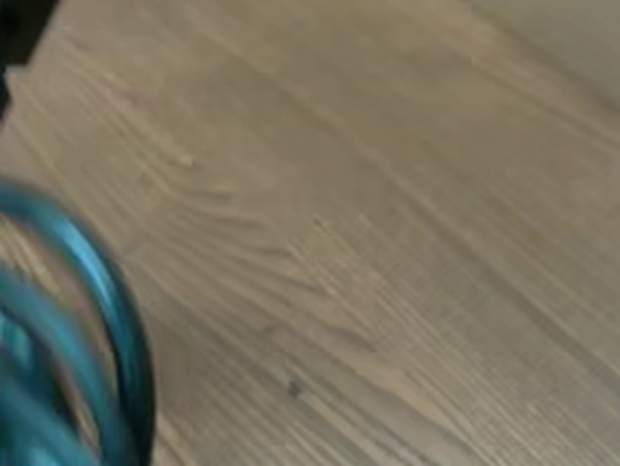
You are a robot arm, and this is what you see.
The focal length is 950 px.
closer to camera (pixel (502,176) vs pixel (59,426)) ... Pixel (59,426)
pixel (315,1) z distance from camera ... 74.4 cm
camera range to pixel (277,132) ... 64.4 cm
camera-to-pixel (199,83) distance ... 68.1 cm
